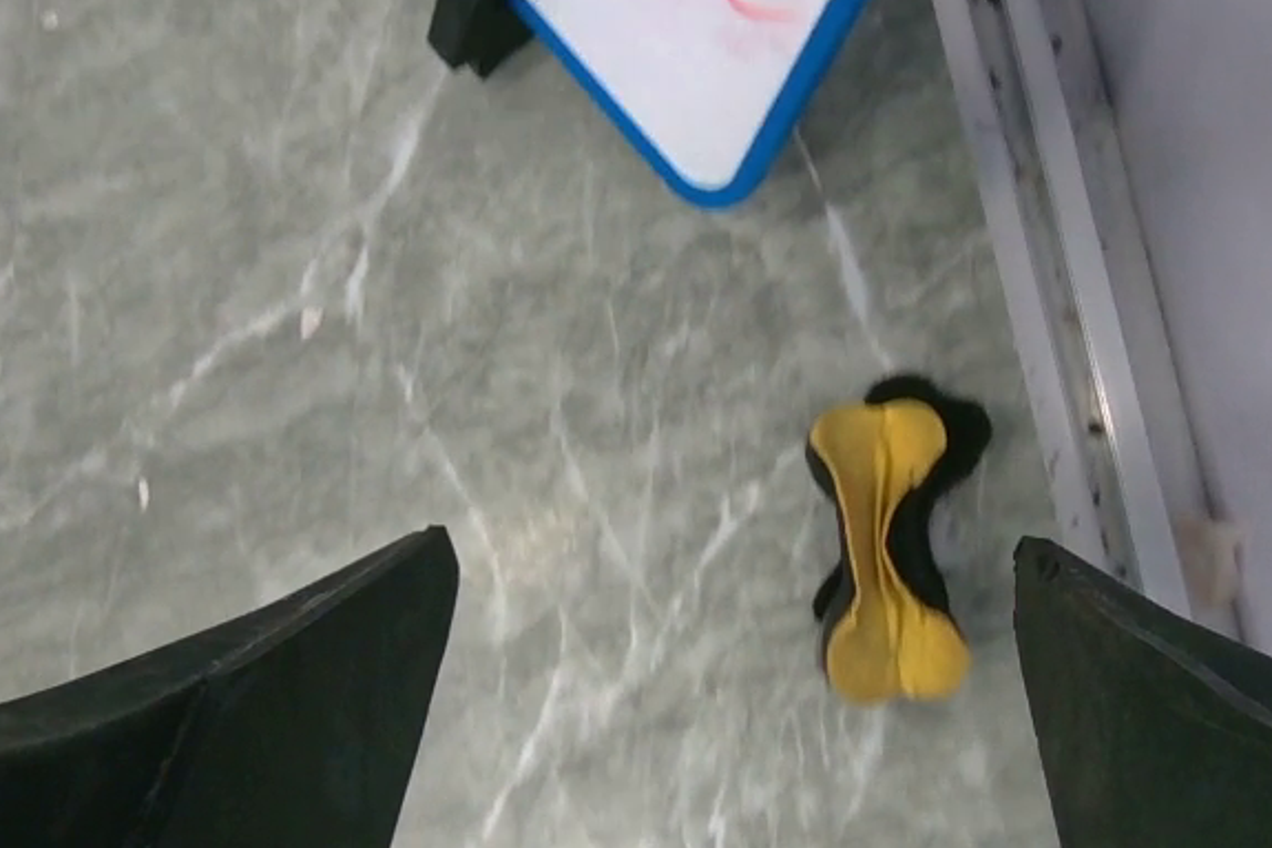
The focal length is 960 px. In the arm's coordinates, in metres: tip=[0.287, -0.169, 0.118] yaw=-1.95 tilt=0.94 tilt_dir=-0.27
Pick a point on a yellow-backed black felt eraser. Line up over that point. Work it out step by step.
Yellow-backed black felt eraser: pixel (894, 446)
Spot straight below the gripper: (808, 533)
Error right in the picture ~ 0.024 m
Error up in the picture ~ 0.021 m
Picture right, in the arm's axes = (cos(yaw), sin(yaw)) = (cos(-1.95), sin(-1.95)) = (-0.370, -0.929)
Picture up, in the arm's axes = (-sin(yaw), cos(yaw)) = (0.929, -0.370)
Move = error right * picture right + error up * picture up = 0.024 * (-0.370, -0.929) + 0.021 * (0.929, -0.370) = (0.011, -0.030) m
Target = tip + move = (0.287, -0.169) + (0.011, -0.030) = (0.298, -0.199) m
Distance to move = sqrt(0.011**2 + (-0.030)**2) = 0.032 m
Lined up before the move (within 0.02 m)? 0.032 >= 0.02, so no
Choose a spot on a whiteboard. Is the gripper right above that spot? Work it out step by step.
Whiteboard: pixel (691, 7)
Spot straight below the gripper: (808, 533)
Error right in the picture ~ -0.020 m
Error up in the picture ~ 0.119 m
Picture right, in the arm's axes = (cos(yaw), sin(yaw)) = (cos(-1.95), sin(-1.95)) = (-0.370, -0.929)
Picture up, in the arm's axes = (-sin(yaw), cos(yaw)) = (0.929, -0.370)
Move = error right * picture right + error up * picture up = -0.020 * (-0.370, -0.929) + 0.119 * (0.929, -0.370) = (0.118, -0.025) m
Target = tip + move = (0.287, -0.169) + (0.118, -0.025) = (0.405, -0.194) m
Distance to move = sqrt(0.118**2 + (-0.025)**2) = 0.121 m
Lined up (within 0.02 m)? 0.121 >= 0.02, so no
